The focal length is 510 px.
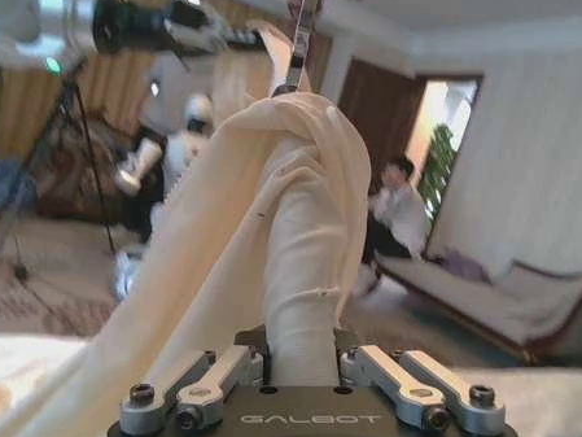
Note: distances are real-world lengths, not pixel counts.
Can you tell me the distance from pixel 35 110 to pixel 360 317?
3070mm

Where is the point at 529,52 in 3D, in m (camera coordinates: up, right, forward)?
(1.314, 1.884, 4.080)

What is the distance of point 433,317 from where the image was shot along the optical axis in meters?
4.048

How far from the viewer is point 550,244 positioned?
367.5 centimetres

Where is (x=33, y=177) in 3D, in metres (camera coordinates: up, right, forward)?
(0.284, -1.759, 3.369)

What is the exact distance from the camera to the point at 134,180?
8.171 feet

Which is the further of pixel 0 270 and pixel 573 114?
pixel 573 114

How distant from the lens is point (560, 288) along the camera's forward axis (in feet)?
11.441

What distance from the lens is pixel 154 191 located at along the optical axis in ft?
9.070

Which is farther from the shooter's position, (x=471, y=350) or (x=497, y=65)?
(x=497, y=65)

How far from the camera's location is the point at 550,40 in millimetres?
3934

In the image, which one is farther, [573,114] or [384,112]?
[384,112]

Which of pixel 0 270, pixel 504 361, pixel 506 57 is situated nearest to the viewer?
pixel 0 270

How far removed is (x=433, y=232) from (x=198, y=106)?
280.8 centimetres

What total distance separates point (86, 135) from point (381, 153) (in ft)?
9.589

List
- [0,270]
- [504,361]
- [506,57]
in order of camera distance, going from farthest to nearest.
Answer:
[506,57] > [504,361] > [0,270]

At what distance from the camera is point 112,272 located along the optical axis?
284.7cm

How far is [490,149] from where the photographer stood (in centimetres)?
427.8

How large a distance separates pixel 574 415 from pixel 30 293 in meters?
2.157

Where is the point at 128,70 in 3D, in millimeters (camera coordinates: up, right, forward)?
(1286, -1409, 4349)

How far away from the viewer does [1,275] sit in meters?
2.364

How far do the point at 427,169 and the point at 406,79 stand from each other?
0.957m

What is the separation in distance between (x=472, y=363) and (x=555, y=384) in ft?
6.835
